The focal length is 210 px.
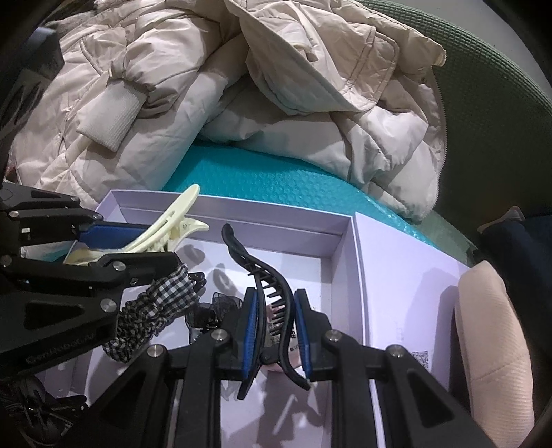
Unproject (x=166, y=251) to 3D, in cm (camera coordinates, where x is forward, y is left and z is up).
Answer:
(13.1, 7.4, -0.9)

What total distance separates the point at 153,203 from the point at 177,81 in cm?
11.3

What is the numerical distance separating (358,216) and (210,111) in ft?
0.569

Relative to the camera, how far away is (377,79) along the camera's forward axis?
0.643 ft

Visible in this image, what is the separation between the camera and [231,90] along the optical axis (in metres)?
0.187

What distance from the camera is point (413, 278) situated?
0.134 m

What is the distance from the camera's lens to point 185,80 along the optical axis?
0.138 meters

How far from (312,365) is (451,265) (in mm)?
204

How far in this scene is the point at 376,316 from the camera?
10.6cm

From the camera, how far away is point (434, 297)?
0.129 m

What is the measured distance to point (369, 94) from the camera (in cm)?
21.4

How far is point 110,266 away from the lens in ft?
0.257

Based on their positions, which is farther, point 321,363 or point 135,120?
point 135,120

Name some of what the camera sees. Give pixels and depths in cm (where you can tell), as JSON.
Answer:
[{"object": "beige cushion", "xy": [493, 341]}, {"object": "black banana hair clip", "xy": [266, 276], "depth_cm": 12.4}, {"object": "checked scrunchie", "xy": [155, 307], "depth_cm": 12.4}, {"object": "box lid", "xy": [407, 276], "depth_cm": 13.3}]

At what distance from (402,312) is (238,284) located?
0.129 meters

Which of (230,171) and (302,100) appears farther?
(230,171)

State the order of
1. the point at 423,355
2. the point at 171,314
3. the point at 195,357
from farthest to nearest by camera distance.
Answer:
1. the point at 171,314
2. the point at 423,355
3. the point at 195,357

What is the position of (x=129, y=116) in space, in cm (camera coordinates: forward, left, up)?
(13.0, 12.7, 10.6)
